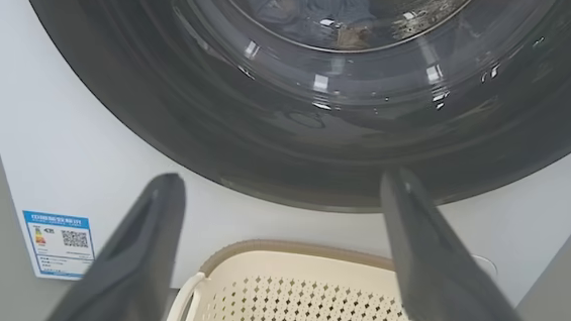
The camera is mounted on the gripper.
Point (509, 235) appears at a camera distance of 0.534 m.
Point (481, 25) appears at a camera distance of 0.370 m.
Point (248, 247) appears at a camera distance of 0.515 m.
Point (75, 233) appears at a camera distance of 0.535 m.
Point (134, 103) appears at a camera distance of 0.372 m.
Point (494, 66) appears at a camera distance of 0.366 m.
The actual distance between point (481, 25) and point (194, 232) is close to 0.342 m.
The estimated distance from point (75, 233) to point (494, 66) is 0.439 m.
